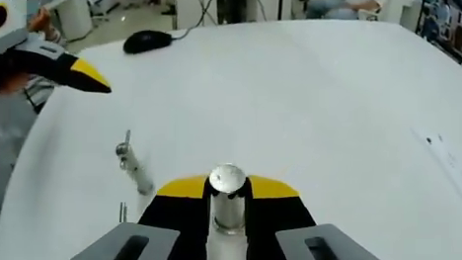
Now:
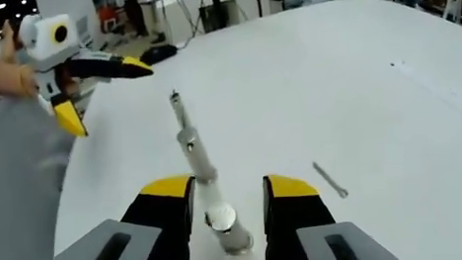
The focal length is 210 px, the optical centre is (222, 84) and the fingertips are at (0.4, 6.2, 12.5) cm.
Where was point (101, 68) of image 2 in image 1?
[47, 68]
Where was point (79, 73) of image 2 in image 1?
[24, 67]
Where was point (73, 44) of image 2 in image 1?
[17, 31]
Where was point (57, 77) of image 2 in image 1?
out of view
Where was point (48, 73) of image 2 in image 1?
out of view
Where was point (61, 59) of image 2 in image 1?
[0, 50]
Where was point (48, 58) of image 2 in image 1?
out of view
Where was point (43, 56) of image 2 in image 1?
out of view
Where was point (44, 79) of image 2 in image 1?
out of view
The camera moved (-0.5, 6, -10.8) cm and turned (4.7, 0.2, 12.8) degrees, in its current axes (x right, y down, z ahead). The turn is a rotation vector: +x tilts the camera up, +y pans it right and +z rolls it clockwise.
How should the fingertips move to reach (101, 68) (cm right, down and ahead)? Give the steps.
Same point in image 1: (47, 68)
Lens distortion: too large to triangulate
Estimated depth ≈ 26.4 cm
Right of the camera ≈ -17.3 cm
Down from the camera ≈ -2.3 cm
From the fingertips = (right, down, depth) - fingertips = (-17.3, -2.3, 26.4) - (0.4, 6.2, 12.5) = (-17.7, -8.5, 13.9) cm
If I closed now, would that point be between the fingertips? no
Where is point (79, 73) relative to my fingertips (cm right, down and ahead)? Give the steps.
Same point in image 1: (24, 67)
Lens distortion: too large to triangulate
Estimated depth ≈ 25.2 cm
Right of the camera ≈ -20.7 cm
Down from the camera ≈ -1.6 cm
From the fingertips = (right, down, depth) - fingertips = (-20.7, -1.6, 25.2) - (0.4, 6.2, 12.5) = (-21.1, -7.8, 12.7) cm
If I closed now, would that point be between the fingertips? no
